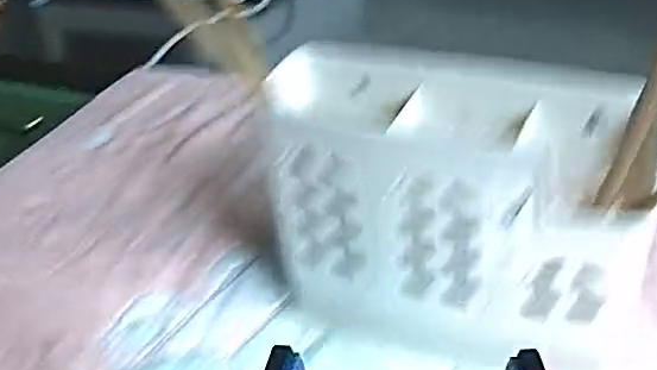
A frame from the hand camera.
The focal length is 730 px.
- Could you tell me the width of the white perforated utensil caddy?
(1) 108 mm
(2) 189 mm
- (2) 189 mm
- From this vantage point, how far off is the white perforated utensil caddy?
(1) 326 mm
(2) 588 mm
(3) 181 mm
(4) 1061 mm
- (1) 326 mm
